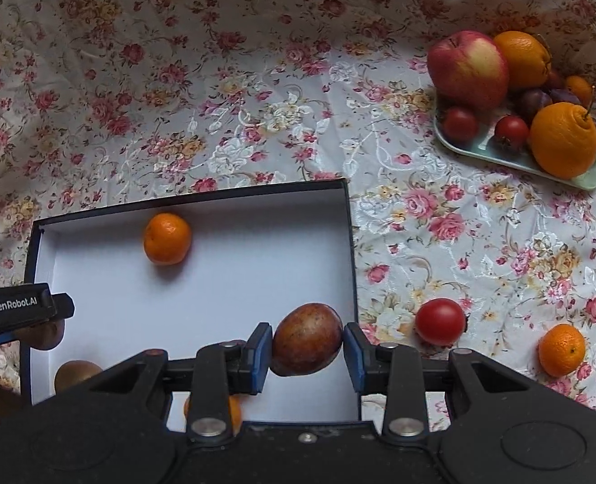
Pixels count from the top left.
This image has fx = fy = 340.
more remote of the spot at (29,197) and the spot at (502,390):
spot at (29,197)
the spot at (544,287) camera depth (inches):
8.5
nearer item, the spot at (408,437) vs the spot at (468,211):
spot at (408,437)
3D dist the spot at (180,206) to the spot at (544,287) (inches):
11.9
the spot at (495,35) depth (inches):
10.2
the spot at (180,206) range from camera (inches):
10.2
